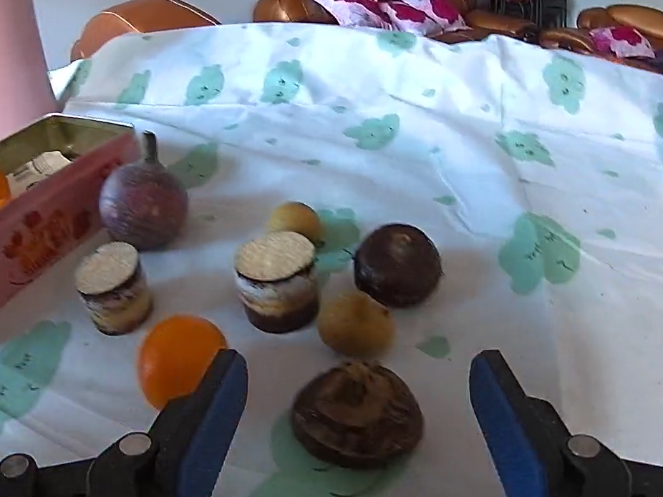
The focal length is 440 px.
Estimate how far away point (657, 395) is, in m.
0.143
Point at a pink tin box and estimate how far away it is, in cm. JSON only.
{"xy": [15, 245], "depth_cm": 19.0}
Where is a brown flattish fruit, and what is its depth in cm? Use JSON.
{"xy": [359, 413], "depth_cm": 12.6}
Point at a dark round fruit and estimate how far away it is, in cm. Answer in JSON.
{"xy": [398, 263], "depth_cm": 18.6}
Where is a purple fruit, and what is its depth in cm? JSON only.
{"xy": [144, 206], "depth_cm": 20.5}
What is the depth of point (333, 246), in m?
0.229
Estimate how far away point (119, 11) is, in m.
1.213
